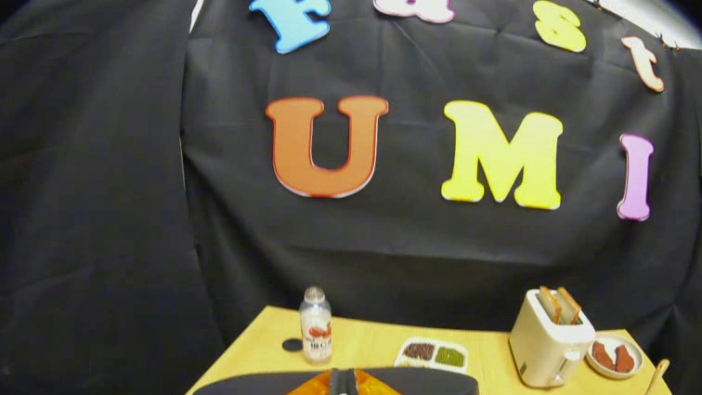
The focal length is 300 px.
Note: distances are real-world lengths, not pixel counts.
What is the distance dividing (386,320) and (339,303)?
0.15 meters

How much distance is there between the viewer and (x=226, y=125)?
782mm

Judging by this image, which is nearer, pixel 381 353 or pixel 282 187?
pixel 381 353

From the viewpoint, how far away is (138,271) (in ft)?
2.09

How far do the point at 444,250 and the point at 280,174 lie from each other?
493mm

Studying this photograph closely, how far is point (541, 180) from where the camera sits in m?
0.69

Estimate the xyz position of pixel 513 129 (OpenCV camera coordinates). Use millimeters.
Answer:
(432, -229, 703)

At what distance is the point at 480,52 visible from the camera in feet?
2.26

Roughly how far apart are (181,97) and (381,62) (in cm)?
57.8

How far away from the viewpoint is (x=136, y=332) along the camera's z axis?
0.59m

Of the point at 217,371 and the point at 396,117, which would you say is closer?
the point at 217,371

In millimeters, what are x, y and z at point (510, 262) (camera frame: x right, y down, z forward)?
(433, 182, 702)

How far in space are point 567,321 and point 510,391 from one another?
0.20m

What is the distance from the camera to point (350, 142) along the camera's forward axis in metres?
0.77

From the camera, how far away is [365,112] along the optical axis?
2.481 feet

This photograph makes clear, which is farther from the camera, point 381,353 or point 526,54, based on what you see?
point 526,54

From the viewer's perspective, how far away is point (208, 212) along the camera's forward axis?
83.2 centimetres
